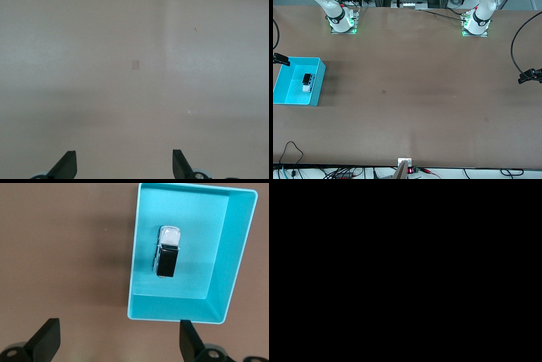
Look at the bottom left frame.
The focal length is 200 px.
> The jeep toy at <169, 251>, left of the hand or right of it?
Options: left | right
right
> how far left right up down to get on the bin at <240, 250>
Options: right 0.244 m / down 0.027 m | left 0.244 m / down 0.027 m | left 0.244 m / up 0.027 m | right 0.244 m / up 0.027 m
right 0.244 m / up 0.027 m
